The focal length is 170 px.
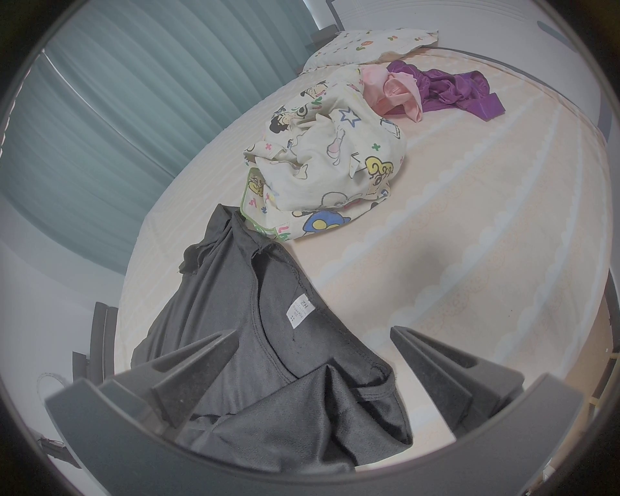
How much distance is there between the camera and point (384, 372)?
4.16 inches

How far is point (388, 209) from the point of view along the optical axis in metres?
0.169

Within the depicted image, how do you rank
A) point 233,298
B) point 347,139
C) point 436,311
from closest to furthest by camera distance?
1. point 436,311
2. point 347,139
3. point 233,298

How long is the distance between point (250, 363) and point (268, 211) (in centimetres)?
16.8

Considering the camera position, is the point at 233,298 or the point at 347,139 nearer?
the point at 347,139

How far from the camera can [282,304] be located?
173 mm

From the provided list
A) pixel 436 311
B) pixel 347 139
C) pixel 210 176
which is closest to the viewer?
pixel 436 311

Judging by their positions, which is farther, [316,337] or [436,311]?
[316,337]

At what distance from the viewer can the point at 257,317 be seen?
6.93 inches

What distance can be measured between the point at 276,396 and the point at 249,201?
0.639 ft

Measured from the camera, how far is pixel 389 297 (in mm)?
135

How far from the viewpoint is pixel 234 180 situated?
0.357m

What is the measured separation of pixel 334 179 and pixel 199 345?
0.145 m

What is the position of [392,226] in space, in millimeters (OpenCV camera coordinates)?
(84, -23, 160)

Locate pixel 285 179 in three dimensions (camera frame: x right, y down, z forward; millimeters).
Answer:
(-23, -65, 151)

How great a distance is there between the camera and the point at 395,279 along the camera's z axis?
13.9 centimetres

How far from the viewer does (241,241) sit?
0.193 m

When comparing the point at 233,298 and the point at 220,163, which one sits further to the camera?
the point at 220,163

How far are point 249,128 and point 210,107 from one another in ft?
2.903

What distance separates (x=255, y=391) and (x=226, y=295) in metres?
0.125

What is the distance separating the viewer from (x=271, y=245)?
0.185 m

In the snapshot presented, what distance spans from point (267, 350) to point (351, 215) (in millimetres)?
171

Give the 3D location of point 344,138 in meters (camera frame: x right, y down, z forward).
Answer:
(0.032, -0.101, 0.135)
